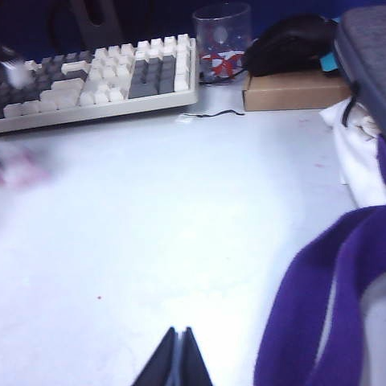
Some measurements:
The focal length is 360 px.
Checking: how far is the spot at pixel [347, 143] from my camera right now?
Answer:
Somewhere near 31.2 cm.
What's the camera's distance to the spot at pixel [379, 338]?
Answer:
Its depth is about 21.3 cm.
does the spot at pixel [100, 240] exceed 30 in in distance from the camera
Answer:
No.
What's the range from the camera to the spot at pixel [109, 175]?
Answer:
I'd say 39.8 cm.
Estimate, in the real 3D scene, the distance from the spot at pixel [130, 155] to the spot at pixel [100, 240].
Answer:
Roughly 13.1 cm.
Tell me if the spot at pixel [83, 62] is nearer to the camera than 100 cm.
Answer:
Yes.
